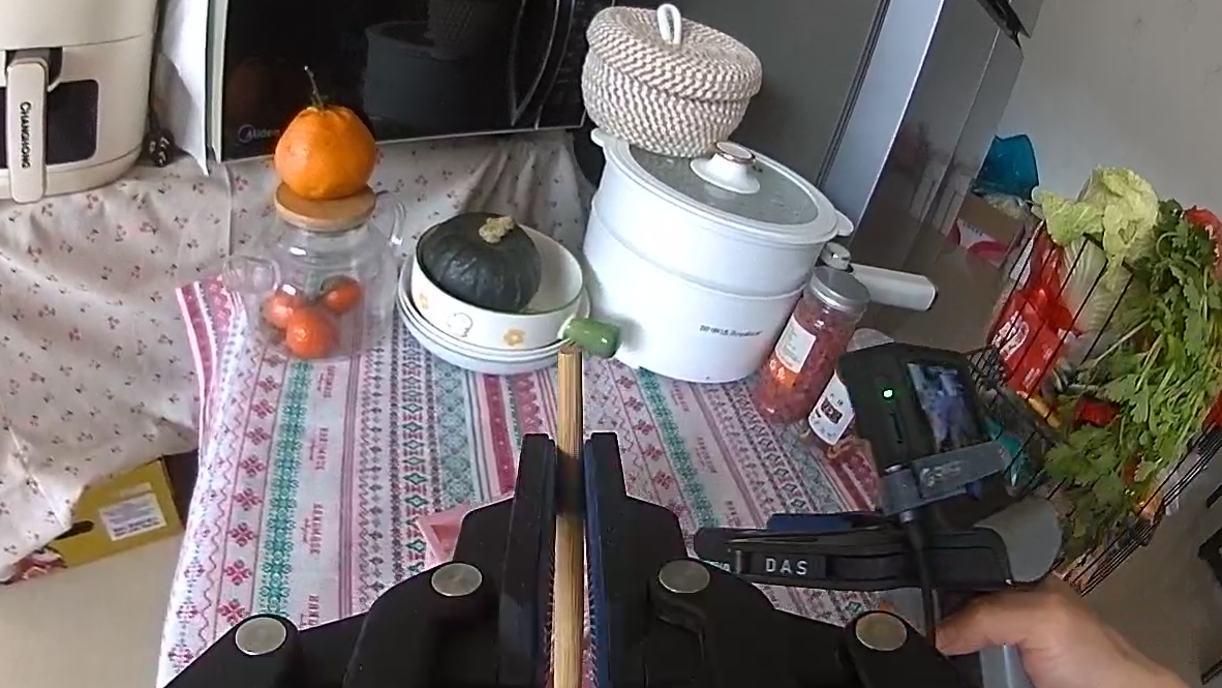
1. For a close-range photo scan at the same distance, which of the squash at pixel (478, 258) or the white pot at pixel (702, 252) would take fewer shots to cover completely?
the squash
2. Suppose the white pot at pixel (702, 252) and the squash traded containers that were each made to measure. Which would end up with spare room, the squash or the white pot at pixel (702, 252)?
the squash
